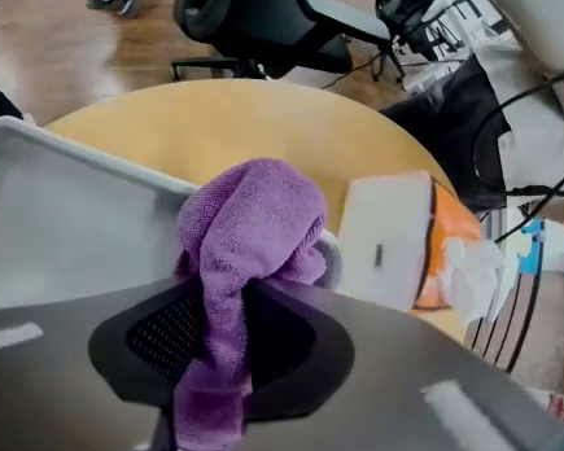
- What depth does the camera see the purple cloth at (250, 222) at, in inches? Roughly is fine. Answer in a sentence.
- The estimated depth of the purple cloth at (250, 222) from the camera is 4 in.
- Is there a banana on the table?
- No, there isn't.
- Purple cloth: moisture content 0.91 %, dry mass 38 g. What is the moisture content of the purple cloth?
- The purple cloth's moisture content is 0.91 %.
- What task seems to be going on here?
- The gripper seems to be picking up or moving a purple cloth over a table.
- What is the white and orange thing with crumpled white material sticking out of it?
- A pack of tissues
